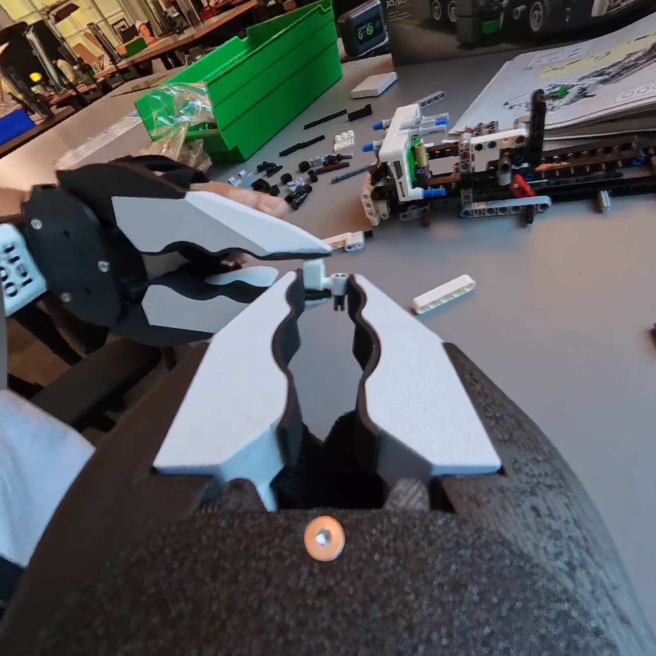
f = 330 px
1. What is the distance between the camera and the green bin @ (277, 89)? Give it in inches. A rough figure will do.
18
2. Looking at this photo, what's the depth of the half-built truck @ (490, 169)? Give it in inches. A rough figure will do.
8
3. Estimate the depth separation of the white beam @ (443, 295) relative to the spot at (479, 441). Give it in inches. A rough figure will do.
5
